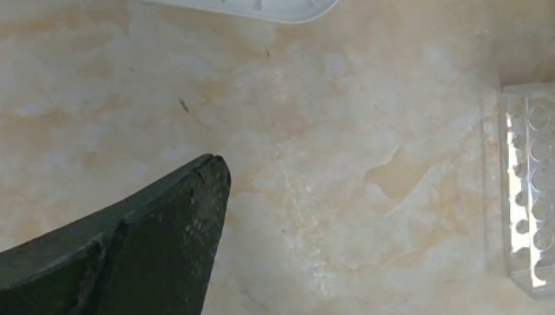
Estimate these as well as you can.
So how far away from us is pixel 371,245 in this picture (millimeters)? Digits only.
372
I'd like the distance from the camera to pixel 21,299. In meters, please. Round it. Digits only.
0.08
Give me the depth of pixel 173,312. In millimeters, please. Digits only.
123
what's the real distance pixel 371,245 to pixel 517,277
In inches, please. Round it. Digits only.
4
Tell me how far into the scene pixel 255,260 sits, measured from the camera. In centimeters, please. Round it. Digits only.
37
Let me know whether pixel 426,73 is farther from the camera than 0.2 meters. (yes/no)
yes
